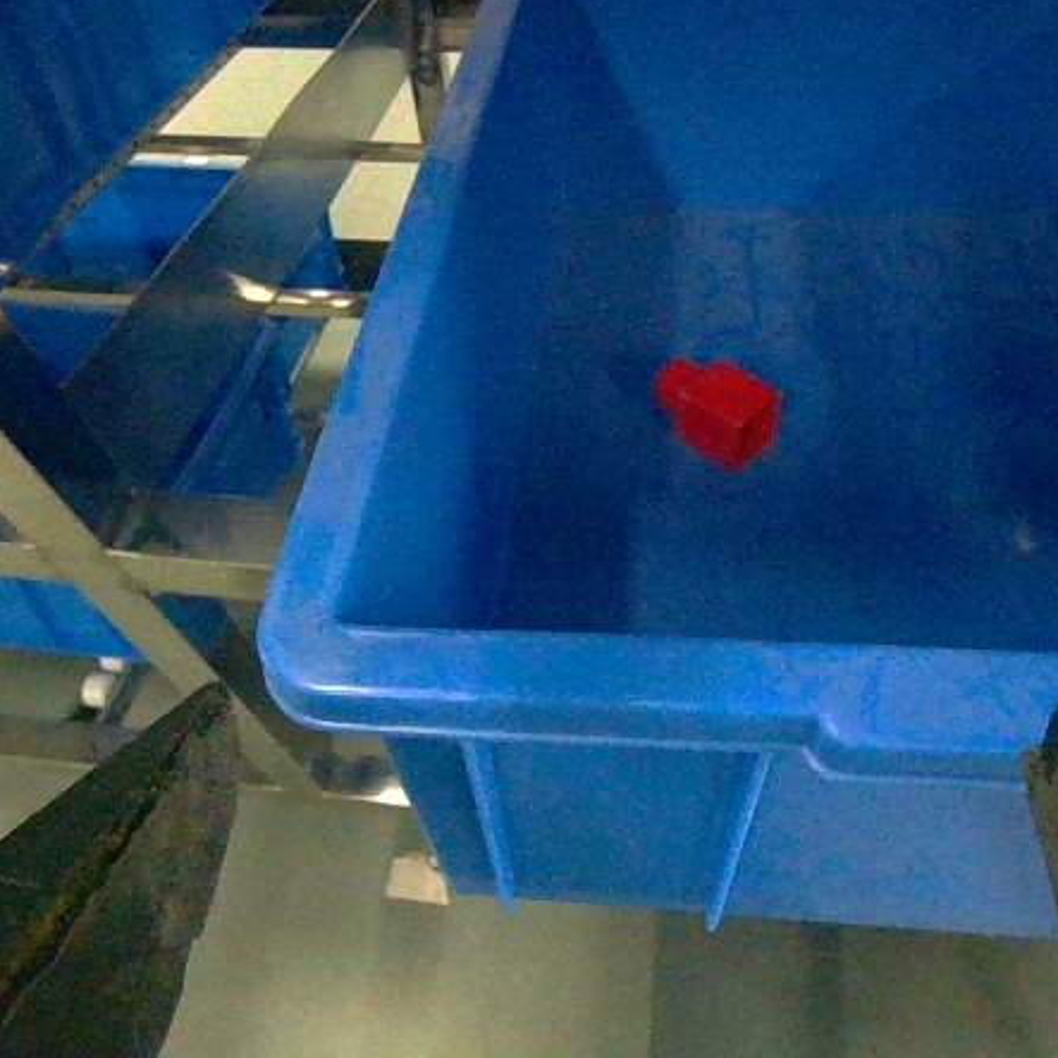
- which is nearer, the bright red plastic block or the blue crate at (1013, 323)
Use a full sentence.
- Between the bright red plastic block and the blue crate at (1013, 323), the one more in the foreground is the bright red plastic block.
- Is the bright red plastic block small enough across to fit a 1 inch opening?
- no
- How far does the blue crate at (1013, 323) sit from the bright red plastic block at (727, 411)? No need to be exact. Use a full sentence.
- From the bright red plastic block at (727, 411) to the blue crate at (1013, 323) it is 8 inches.
